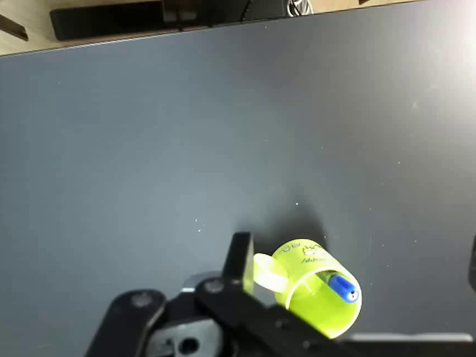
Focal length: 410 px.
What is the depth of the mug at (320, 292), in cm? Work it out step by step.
True size: about 12.2 cm
Edge pixels: (275, 251), (353, 323)
Apparent size = sqrt((353 - 275)^2 + (323 - 251)^2) = 106 px
Distance from the camera = focal length * true size / apparent size = 410 * 12.2 / 106 = 47.2 cm
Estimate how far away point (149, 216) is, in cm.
45.0
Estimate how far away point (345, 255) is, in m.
0.533
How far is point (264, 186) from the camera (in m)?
0.479
